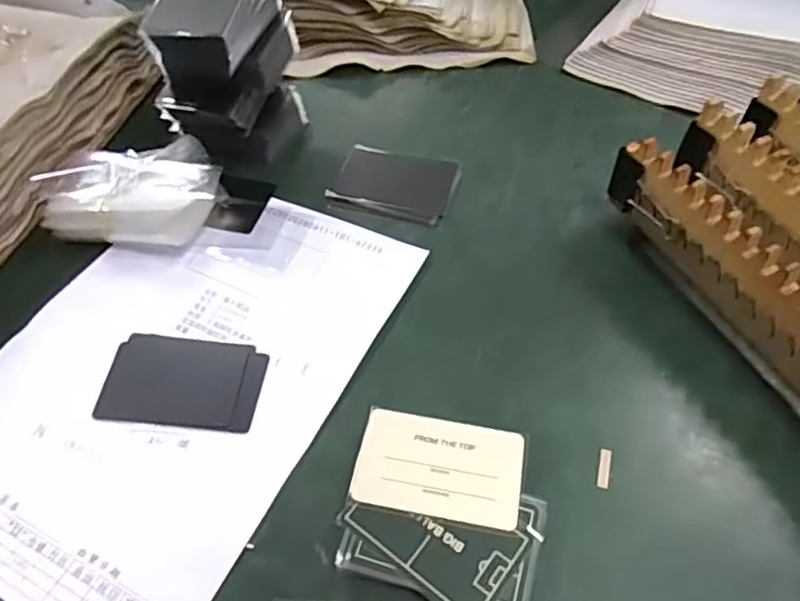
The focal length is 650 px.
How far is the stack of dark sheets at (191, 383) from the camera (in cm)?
39.5
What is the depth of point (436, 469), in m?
0.340
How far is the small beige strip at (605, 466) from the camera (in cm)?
35.5
